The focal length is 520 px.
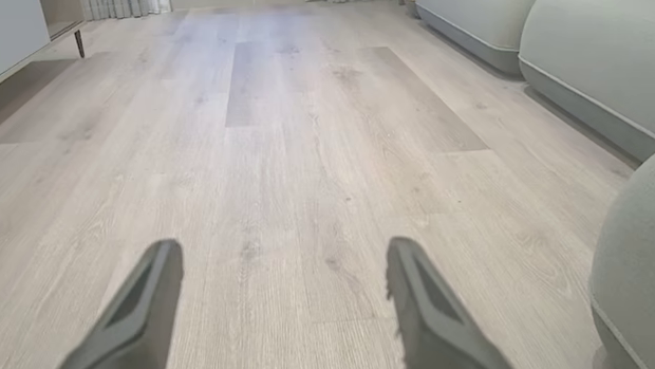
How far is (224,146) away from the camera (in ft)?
4.792

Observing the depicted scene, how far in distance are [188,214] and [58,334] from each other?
0.391 m

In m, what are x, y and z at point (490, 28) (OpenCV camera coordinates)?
(0.579, -0.560, 1.883)

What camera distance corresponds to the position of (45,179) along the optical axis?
1311mm

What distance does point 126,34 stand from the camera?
2.920 m

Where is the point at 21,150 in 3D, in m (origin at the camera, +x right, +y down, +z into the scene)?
(-0.911, -0.101, 1.485)

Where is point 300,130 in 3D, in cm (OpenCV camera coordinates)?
(-8.4, -16.1, 154.4)

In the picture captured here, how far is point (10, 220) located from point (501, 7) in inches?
64.52

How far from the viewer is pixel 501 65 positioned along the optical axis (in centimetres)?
189.4

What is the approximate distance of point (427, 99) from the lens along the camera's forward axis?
174.3 cm

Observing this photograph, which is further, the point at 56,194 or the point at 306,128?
the point at 306,128

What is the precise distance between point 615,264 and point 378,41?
201.4 centimetres

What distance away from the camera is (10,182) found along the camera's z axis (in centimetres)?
129.6

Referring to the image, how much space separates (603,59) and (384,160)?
1.959ft

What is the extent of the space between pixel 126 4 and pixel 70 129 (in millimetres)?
2122

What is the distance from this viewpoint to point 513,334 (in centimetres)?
79.2

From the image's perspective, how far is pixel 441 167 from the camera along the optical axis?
4.251ft

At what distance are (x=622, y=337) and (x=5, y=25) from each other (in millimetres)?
1872

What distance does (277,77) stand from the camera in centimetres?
203.8

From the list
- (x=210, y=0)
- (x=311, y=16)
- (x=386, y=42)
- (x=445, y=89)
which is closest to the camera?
(x=445, y=89)

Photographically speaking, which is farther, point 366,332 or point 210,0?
point 210,0

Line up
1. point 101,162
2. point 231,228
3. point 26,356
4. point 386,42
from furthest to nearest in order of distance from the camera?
point 386,42 > point 101,162 > point 231,228 > point 26,356

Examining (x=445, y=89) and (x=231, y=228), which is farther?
(x=445, y=89)
